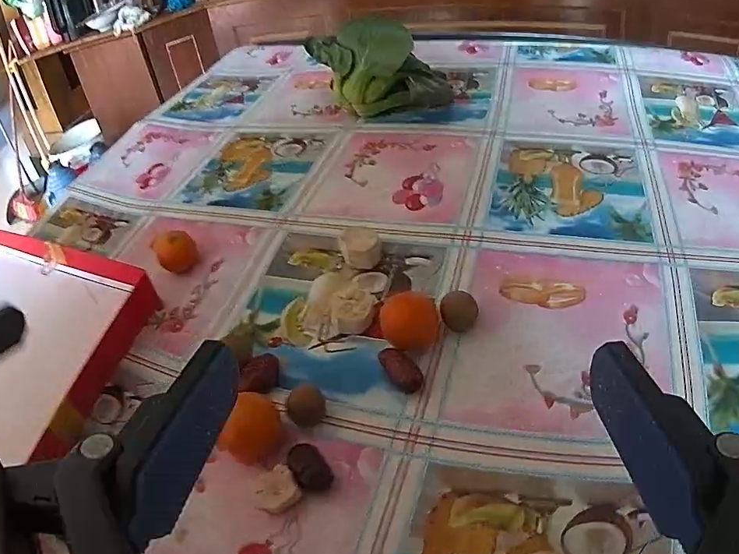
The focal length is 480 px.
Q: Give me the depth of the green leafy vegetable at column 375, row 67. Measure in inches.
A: Roughly 17.6 inches from the viewpoint.
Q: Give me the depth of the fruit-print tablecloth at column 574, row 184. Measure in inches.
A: Roughly 14.3 inches from the viewpoint.
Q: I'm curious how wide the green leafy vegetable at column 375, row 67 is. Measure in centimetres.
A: 9.1 centimetres, roughly.
